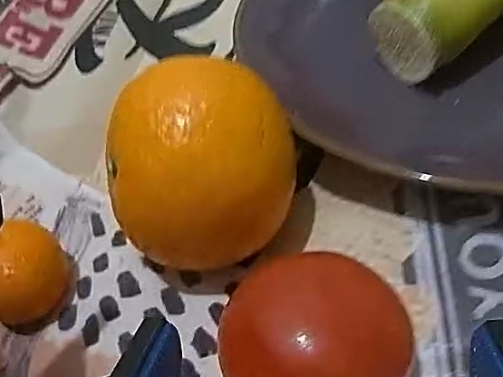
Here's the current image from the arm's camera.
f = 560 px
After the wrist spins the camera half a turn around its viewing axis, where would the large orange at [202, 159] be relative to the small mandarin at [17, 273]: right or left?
Left
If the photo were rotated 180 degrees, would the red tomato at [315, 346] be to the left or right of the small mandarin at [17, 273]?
Left
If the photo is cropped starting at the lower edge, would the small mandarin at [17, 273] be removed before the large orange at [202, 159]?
Yes
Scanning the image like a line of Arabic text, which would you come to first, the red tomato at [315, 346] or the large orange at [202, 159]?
The red tomato
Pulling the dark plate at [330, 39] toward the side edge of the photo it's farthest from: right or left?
Left
